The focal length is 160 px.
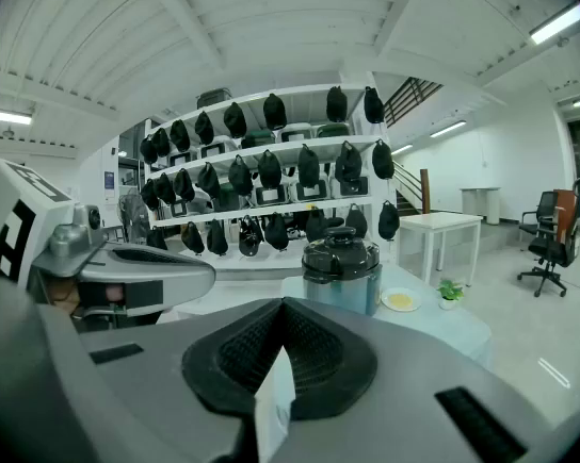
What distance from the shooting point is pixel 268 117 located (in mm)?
913

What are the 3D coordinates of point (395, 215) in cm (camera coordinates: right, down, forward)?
(68.7, -9.6, 95.2)

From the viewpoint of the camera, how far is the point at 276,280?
182.3 centimetres

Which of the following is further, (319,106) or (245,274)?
(245,274)

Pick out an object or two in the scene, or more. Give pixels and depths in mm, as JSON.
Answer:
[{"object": "cooker", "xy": [342, 264], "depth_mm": 414}]

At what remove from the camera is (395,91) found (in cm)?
289.5

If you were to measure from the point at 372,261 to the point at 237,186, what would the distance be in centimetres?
88.1

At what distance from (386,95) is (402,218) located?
4117 millimetres

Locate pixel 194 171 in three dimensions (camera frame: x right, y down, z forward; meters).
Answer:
(-0.755, -0.467, 1.102)

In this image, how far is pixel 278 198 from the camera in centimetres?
125.1

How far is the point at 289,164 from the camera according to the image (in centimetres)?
152.5

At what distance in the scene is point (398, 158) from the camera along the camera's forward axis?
15.497ft

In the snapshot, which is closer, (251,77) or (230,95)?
(230,95)

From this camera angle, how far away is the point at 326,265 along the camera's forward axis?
1.416 feet

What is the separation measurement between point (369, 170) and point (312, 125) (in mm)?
798

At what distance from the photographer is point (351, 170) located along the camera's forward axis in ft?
3.055

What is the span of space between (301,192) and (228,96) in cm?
103.3

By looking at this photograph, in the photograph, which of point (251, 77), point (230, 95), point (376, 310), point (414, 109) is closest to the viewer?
point (376, 310)
